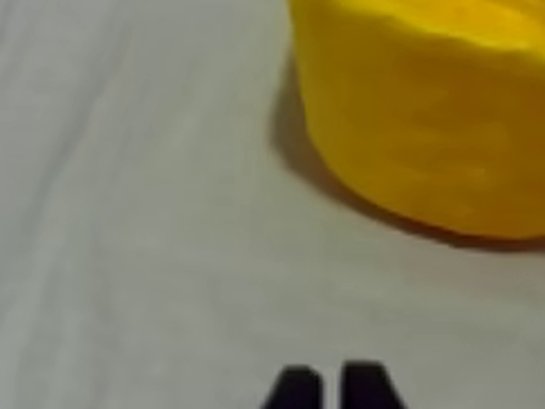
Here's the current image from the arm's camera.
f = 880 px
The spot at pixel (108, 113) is 0.0 centimetres above the table.
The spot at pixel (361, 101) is 6.2 centimetres above the table.
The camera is 26.5 centimetres above the table.
